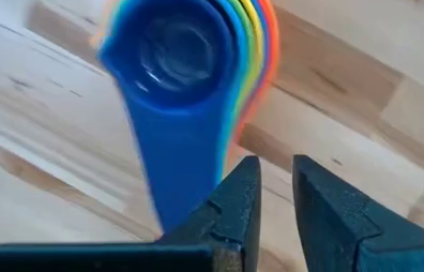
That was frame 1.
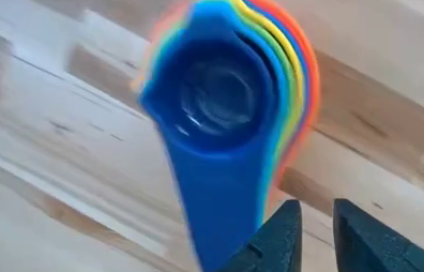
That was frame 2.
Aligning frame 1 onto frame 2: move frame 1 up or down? Down.
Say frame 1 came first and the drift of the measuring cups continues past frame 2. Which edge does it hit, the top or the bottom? The bottom.
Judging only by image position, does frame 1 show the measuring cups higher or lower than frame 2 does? Higher.
